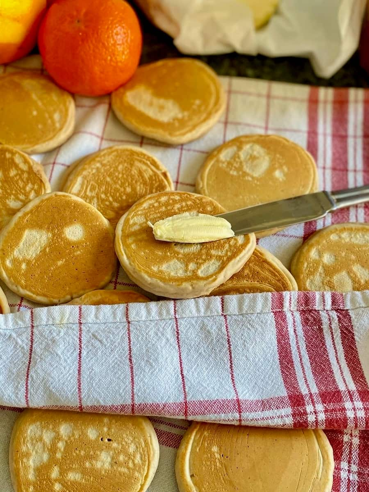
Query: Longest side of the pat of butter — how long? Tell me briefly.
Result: Approximately 4.5 cm.
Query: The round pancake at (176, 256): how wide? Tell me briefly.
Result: 7.3 cm or so.
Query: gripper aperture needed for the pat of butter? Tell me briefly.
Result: I'd put it at 1.7 cm.
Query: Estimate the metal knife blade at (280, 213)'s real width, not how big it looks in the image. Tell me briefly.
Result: That'd be about 1.6 cm.
